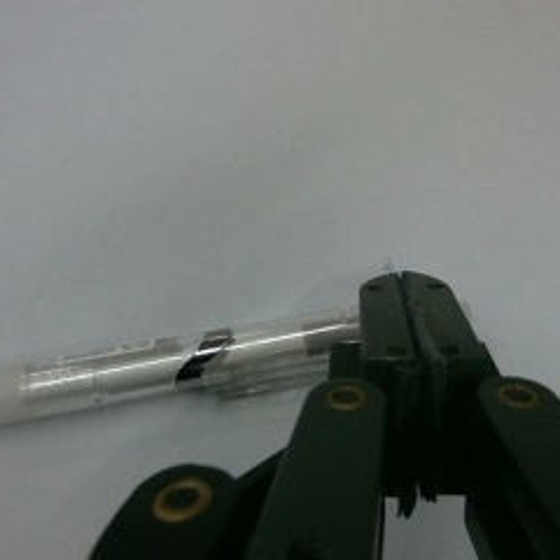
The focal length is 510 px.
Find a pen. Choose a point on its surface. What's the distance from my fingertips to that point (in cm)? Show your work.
Where the fingertips would meet: at (405, 309), depth ≈ 11.2 cm
Pen: at (264, 355), depth ≈ 11.3 cm
Ahead = object depth - fingertip depth = 11.3 - 11.2 = 0.1 cm
Right of the fingertips ≈ -3.1 cm
Down from the fingertips ≈ 1.0 cm
Straight-line distance = sqrt(ahead^2 + right^2 + down^2) = sqrt(0.1^2 + (-3.1)^2 + 1.0^2) = 3.3 cm
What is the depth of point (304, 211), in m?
0.13
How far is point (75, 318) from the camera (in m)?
0.12
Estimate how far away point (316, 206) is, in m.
0.13
